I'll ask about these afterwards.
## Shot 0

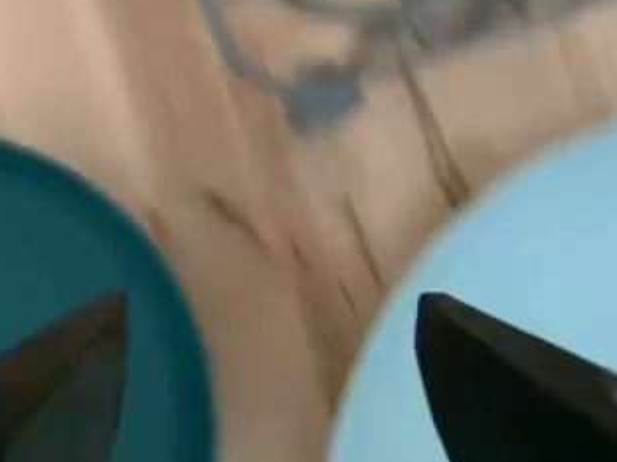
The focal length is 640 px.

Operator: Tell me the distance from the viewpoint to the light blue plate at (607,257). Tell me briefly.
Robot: About 0.257 meters.
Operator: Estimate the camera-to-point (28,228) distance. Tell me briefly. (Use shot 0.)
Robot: Point (28,228) sits about 0.221 meters away.
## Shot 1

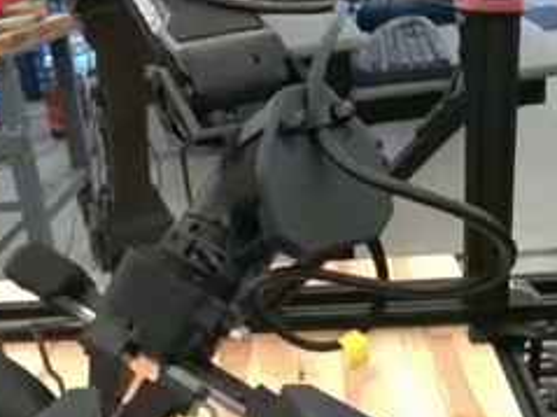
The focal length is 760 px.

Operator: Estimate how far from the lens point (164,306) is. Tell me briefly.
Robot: Maybe 0.370 meters.
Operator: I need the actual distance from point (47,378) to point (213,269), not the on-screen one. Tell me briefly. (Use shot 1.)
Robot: About 0.447 meters apart.
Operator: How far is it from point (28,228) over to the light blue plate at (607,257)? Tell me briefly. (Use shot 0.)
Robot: 0.215 meters or so.
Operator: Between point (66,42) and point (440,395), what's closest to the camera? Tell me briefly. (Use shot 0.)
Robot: Should be point (440,395).
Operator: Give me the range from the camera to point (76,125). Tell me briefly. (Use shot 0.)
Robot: 0.230 meters, roughly.
